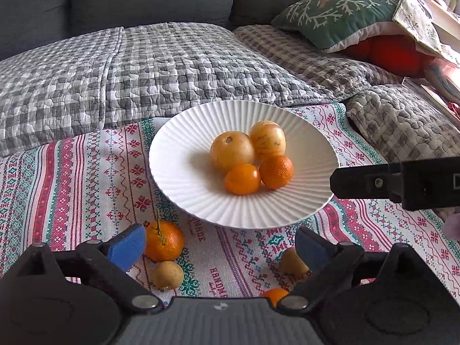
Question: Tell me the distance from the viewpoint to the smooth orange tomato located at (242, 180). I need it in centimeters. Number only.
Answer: 25.8

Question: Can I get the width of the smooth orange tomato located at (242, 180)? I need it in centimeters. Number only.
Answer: 3.8

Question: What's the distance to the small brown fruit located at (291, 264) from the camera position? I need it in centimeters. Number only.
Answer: 20.5

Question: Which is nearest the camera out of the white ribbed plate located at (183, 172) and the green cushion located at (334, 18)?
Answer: white ribbed plate

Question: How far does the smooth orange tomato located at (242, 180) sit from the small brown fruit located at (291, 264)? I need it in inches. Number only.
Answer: 3.9

